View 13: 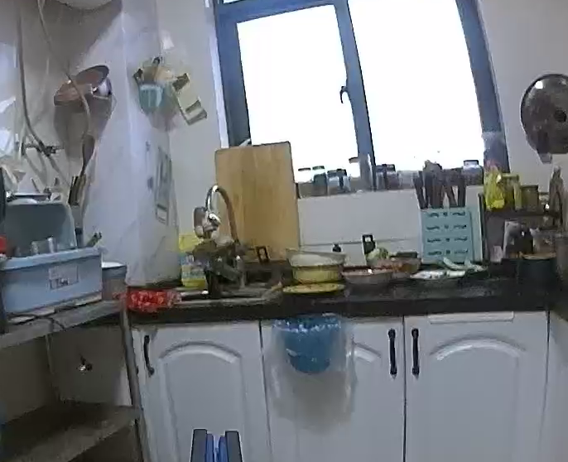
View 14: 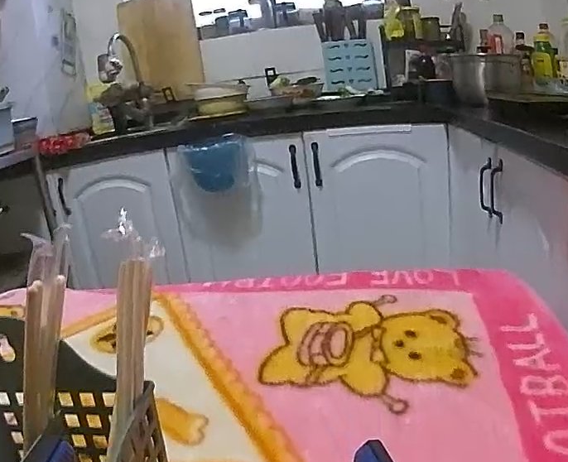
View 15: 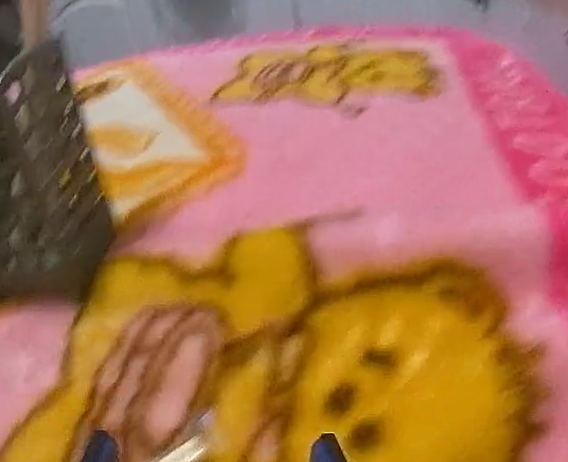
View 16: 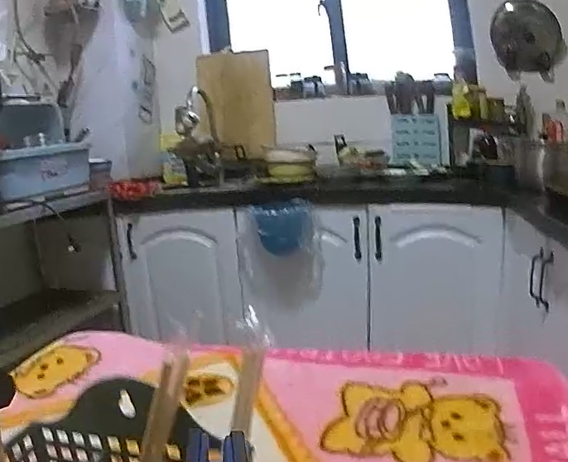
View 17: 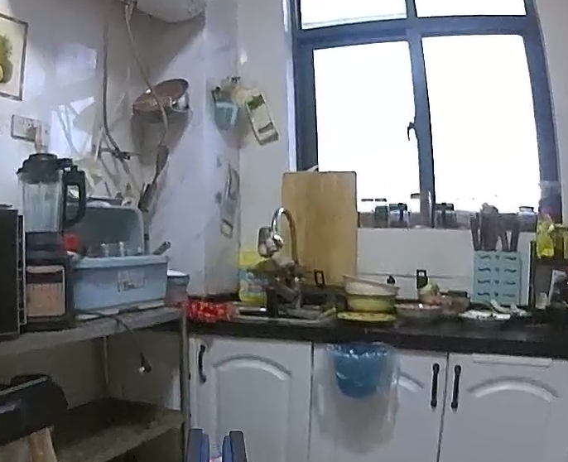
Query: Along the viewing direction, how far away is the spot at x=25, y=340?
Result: ~0.99 metres.
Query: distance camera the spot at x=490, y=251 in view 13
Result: ~1.70 metres.
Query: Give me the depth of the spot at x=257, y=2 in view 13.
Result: ~2.16 metres.
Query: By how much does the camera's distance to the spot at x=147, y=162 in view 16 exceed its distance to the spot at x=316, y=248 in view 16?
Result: ~0.55 metres.
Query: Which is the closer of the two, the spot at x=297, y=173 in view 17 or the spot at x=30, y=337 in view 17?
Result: The spot at x=30, y=337 in view 17.
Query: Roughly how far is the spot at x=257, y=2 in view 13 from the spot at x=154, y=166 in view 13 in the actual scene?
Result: ~0.91 metres.
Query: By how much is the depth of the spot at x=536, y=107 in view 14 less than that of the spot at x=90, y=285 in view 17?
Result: 0.44 metres.
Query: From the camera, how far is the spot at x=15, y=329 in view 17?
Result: ~0.91 metres.
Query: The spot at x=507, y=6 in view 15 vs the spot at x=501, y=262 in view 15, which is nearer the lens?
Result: The spot at x=501, y=262 in view 15.
